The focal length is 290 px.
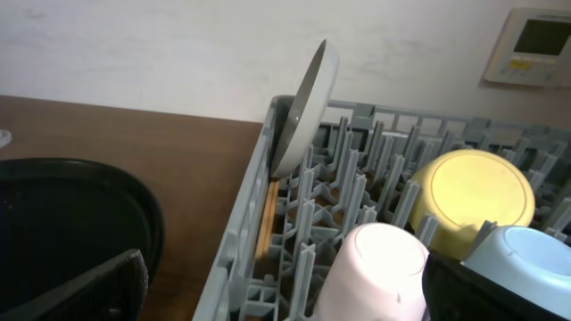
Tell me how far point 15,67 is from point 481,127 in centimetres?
91.9

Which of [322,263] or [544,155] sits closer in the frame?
[322,263]

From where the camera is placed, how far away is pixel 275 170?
0.341m

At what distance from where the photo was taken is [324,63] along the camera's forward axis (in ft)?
0.934

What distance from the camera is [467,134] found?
0.484 metres

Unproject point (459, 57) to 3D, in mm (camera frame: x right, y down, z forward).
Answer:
(331, -191, 536)

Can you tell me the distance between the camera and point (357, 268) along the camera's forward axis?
17.7 centimetres

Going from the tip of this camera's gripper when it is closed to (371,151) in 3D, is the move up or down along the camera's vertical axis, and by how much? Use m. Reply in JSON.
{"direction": "up", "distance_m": 0.048}

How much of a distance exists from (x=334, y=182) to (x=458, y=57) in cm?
35.8

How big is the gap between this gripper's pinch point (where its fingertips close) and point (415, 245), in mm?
132

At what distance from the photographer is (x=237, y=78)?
1.929 ft

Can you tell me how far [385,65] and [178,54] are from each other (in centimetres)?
40.6

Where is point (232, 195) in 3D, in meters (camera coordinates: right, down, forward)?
(-0.070, 0.050, 0.401)

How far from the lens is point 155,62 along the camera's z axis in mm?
584

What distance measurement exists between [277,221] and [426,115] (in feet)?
1.017

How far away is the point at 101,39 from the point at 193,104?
21.3 centimetres

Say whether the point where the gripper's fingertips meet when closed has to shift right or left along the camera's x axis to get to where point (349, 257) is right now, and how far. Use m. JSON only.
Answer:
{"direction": "right", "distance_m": 0.042}

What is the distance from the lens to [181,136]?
0.539 metres

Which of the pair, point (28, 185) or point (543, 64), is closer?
point (28, 185)

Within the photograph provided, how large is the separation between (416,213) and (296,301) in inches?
6.59

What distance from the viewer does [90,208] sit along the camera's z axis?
0.349 metres

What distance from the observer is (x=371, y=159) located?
46.7cm

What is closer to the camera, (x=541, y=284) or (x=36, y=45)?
(x=541, y=284)

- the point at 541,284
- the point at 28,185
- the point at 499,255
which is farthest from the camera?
the point at 28,185

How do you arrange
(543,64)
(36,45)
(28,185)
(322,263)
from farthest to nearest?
(36,45) > (543,64) > (28,185) > (322,263)

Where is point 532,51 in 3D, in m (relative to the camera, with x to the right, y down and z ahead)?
(0.444, -0.193, 0.510)

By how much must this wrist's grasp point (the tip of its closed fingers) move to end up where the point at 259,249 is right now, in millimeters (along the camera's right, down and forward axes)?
(-23, 51, 183)
